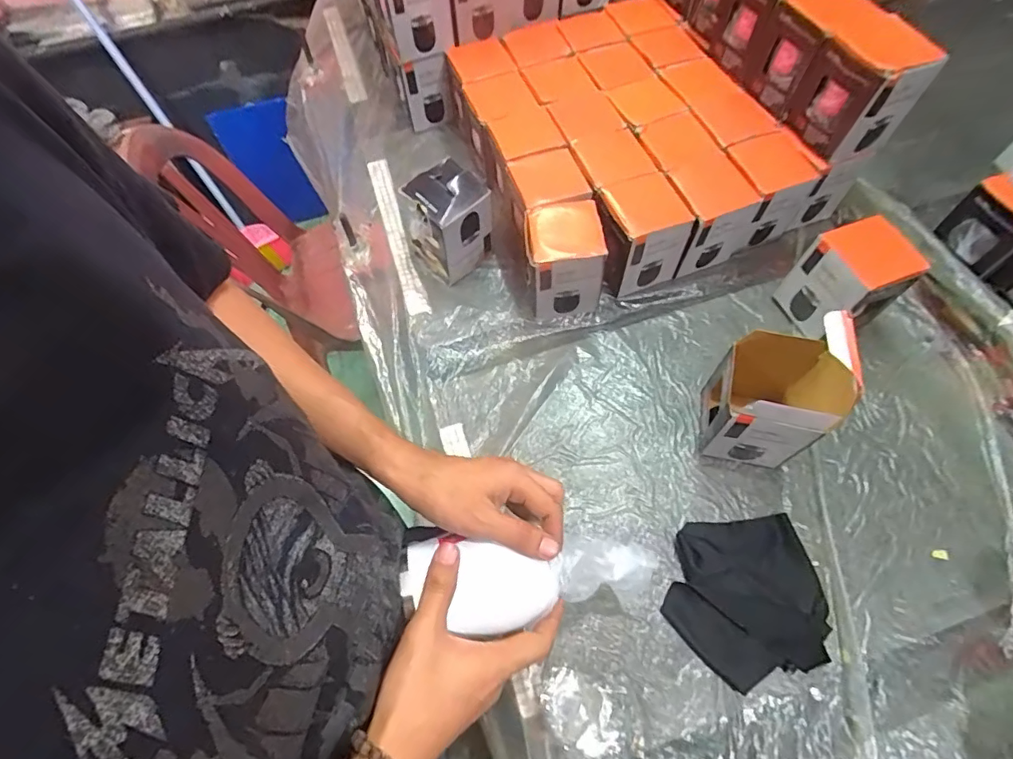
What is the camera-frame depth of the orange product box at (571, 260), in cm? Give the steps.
Opposite edges: (565, 202), (565, 317)
True span across the view: about 15.2 cm
Span in pixels = 317 - 202 = 115 px
Focal length: about 510 px
Depth = focal length * true span / span in pixels = 510 * 15.2 / 115 = 67.4 cm
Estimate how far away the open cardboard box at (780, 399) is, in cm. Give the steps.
Opposite edges: (702, 391), (862, 391)
True span across the view: about 16.9 cm
Span in pixels = 862 - 702 = 160 px
Depth = focal length * true span / span in pixels = 510 * 16.9 / 160 = 53.9 cm
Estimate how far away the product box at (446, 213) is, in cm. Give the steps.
Opposite edges: (448, 157), (448, 285)
True span across the view: about 17.7 cm
Span in pixels = 285 - 157 = 128 px
Depth = focal length * true span / span in pixels = 510 * 17.7 / 128 = 70.5 cm
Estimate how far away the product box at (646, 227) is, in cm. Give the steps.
Opposite edges: (646, 174), (645, 290)
True span across the view: about 15.6 cm
Span in pixels = sqrt((646 - 645)^2 + (290 - 174)^2) = 116 px
Depth = focal length * true span / span in pixels = 510 * 15.6 / 116 = 68.6 cm
